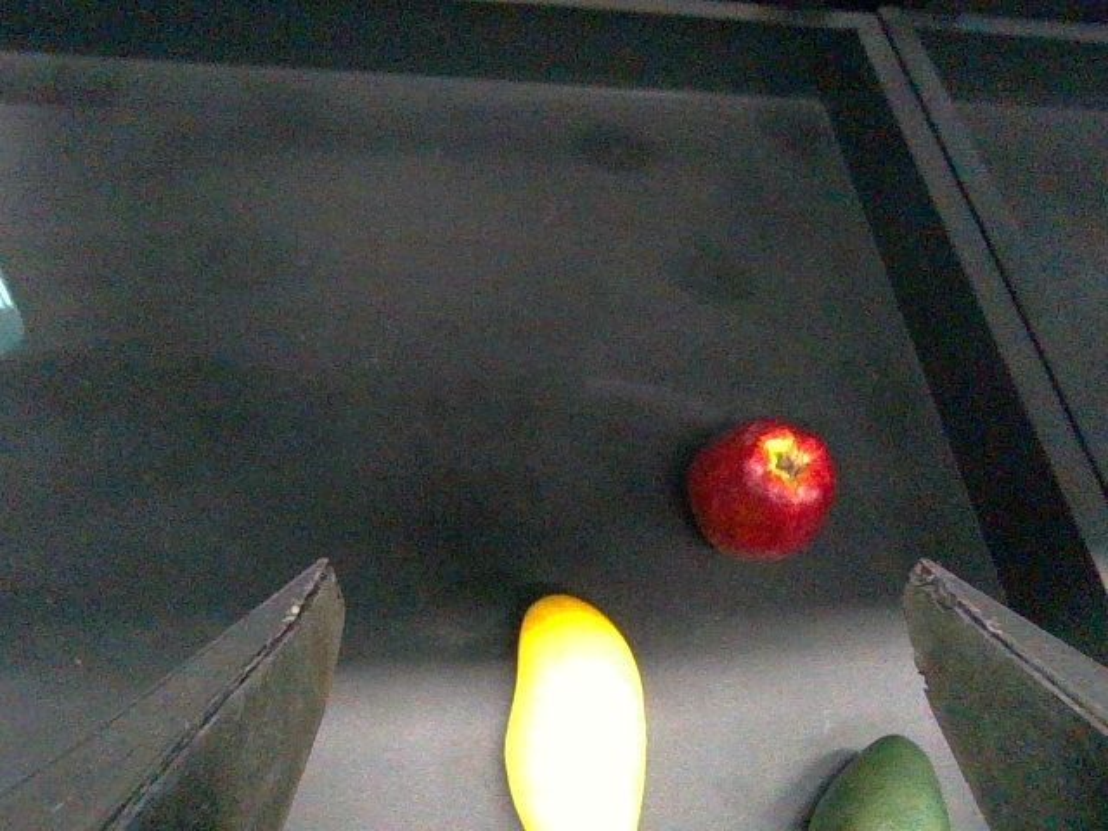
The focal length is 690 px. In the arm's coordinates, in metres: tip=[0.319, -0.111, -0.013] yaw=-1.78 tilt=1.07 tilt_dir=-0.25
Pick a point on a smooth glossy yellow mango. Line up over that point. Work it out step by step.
Smooth glossy yellow mango: pixel (575, 717)
Spot straight below the gripper: (526, 746)
Offset right in the picture: about 0.020 m
Offset up in the picture: about 0.012 m
Picture right, in the arm's axes = (cos(yaw), sin(yaw)) = (cos(-1.78), sin(-1.78)) = (-0.208, -0.978)
Picture up, in the arm's axes = (-sin(yaw), cos(yaw)) = (0.978, -0.208)
Move = offset right * picture right + offset up * picture up = 0.020 * (-0.208, -0.978) + 0.012 * (0.978, -0.208) = (0.008, -0.022) m
New position = tip + move = (0.319, -0.111) + (0.008, -0.022) = (0.327, -0.133) m
Distance to move = sqrt(0.008^2 + (-0.022)^2) = 0.023 m
Lined up before moving (within 0.02 m)? 0.023 >= 0.02, so no
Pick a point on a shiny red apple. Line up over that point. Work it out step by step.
Shiny red apple: pixel (762, 490)
Spot straight below the gripper: (526, 746)
Offset right in the picture: about 0.108 m
Offset up in the picture: about 0.113 m
Picture right, in the arm's axes = (cos(yaw), sin(yaw)) = (cos(-1.78), sin(-1.78)) = (-0.208, -0.978)
Picture up, in the arm's axes = (-sin(yaw), cos(yaw)) = (0.978, -0.208)
Move = offset right * picture right + offset up * picture up = 0.108 * (-0.208, -0.978) + 0.113 * (0.978, -0.208) = (0.088, -0.129) m
New position = tip + move = (0.319, -0.111) + (0.088, -0.129) = (0.407, -0.240) m
Distance to move = sqrt(0.088^2 + (-0.129)^2) = 0.156 m
Lined up before moving (within 0.02 m)? 0.156 >= 0.02, so no
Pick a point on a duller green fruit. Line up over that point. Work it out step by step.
Duller green fruit: pixel (883, 788)
Spot straight below the gripper: (526, 746)
Offset right in the picture: about 0.159 m
Offset up in the picture: about -0.012 m
Picture right, in the arm's axes = (cos(yaw), sin(yaw)) = (cos(-1.78), sin(-1.78)) = (-0.208, -0.978)
Picture up, in the arm's axes = (-sin(yaw), cos(yaw)) = (0.978, -0.208)
Move = offset right * picture right + offset up * picture up = 0.159 * (-0.208, -0.978) + (-0.012) * (0.978, -0.208) = (-0.045, -0.153) m
New position = tip + move = (0.319, -0.111) + (-0.045, -0.153) = (0.274, -0.264) m
Distance to move = sqrt((-0.045)^2 + (-0.153)^2) = 0.159 m
Lined up before moving (within 0.02 m)? 0.159 >= 0.02, so no
